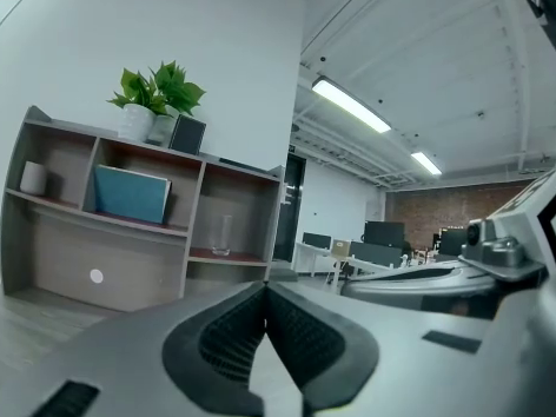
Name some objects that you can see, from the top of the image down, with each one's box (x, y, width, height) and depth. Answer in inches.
- green potted plant: [108, 61, 97, 82]; 17.4 in
- fluorescent ceiling light: [312, 78, 79, 55]; 59.7 in
- gray wooden shelf: [207, 161, 75, 24]; 20.5 in
- blue book: [94, 165, 78, 59]; 18.2 in
- clear glass cup: [210, 214, 23, 42]; 21.9 in
- black computer monitor: [363, 221, 41, 28]; 82.6 in
- black computer monitor: [303, 232, 29, 18]; 125.9 in
- gray wooden shelf: [188, 247, 81, 20]; 19.3 in

